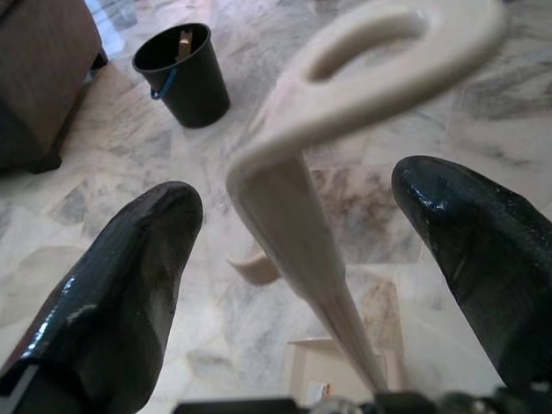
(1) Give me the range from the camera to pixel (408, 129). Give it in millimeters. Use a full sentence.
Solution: Looking through the camera, pixel (408, 129) is about 1045 mm away.
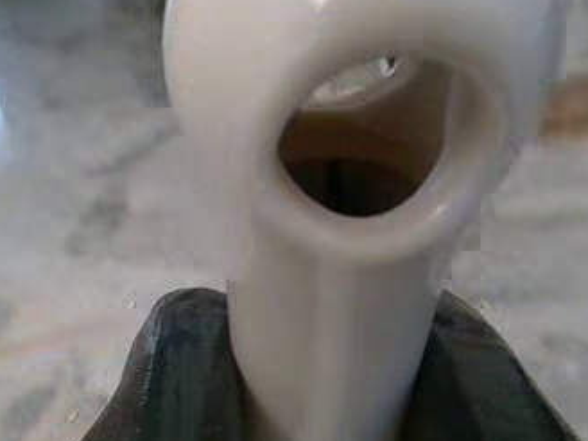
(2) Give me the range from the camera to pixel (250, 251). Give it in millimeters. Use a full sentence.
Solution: Looking through the camera, pixel (250, 251) is about 67 mm away.
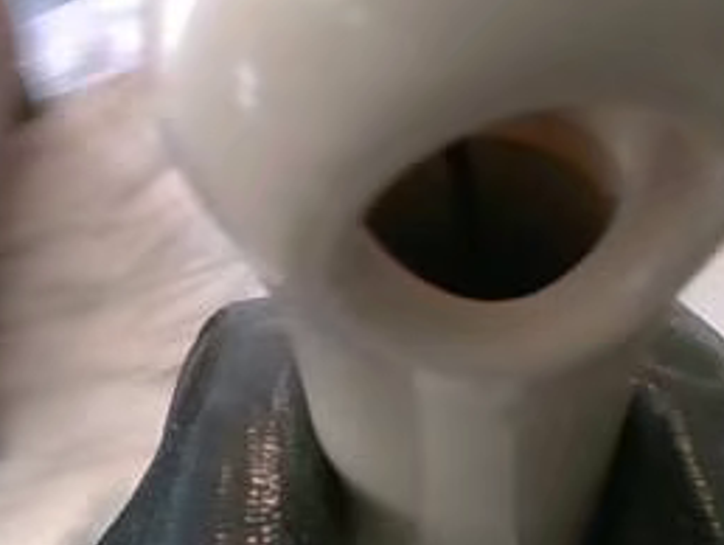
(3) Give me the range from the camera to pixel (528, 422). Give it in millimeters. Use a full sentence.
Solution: Looking through the camera, pixel (528, 422) is about 68 mm away.
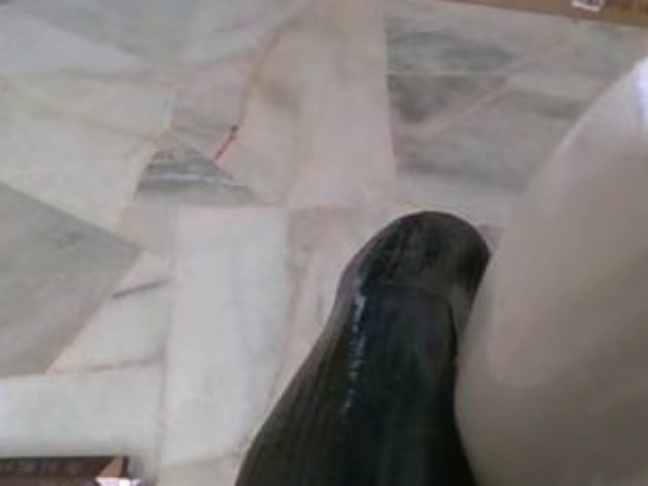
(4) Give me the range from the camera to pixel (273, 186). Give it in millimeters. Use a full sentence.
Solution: Looking through the camera, pixel (273, 186) is about 1160 mm away.
